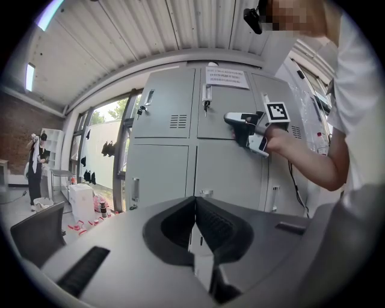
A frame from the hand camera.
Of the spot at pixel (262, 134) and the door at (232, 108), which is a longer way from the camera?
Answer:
The door at (232, 108)
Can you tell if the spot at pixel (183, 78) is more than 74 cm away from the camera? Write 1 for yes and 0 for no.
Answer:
0
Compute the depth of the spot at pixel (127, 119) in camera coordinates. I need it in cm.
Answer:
Roughly 118.8 cm
